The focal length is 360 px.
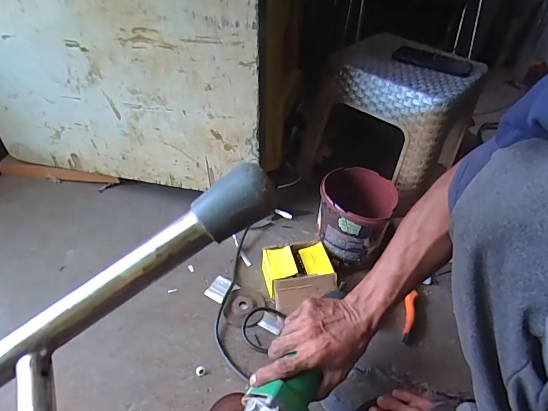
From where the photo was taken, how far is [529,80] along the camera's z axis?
4.895ft

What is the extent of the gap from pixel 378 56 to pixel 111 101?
0.58 meters

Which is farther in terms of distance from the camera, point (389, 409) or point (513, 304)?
point (389, 409)

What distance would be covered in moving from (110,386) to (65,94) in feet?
1.72

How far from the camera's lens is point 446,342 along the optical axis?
0.63m

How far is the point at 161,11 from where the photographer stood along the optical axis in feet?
1.79

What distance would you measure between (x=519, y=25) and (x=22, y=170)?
78.05 inches

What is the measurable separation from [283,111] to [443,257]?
657 mm

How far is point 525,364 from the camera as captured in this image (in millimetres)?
291

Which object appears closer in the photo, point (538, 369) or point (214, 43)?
point (538, 369)

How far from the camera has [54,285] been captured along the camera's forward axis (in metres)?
0.66

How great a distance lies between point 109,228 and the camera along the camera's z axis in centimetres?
77.8

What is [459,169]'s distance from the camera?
439 mm

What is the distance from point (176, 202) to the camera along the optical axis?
32.86 inches

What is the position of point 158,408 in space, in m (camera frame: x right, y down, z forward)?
(-0.164, 0.289, 0.518)

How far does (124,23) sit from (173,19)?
88 millimetres

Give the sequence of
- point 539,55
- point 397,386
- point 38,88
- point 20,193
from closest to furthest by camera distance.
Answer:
point 397,386
point 38,88
point 20,193
point 539,55

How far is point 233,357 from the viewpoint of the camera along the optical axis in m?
0.58

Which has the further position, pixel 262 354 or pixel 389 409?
pixel 262 354

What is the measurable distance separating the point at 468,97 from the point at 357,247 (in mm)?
378

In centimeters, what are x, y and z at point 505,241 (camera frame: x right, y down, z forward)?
(16.7, 2.6, 26.3)

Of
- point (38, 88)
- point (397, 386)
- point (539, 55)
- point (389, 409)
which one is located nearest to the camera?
point (389, 409)

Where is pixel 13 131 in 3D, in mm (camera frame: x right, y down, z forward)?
(-564, -159, 791)
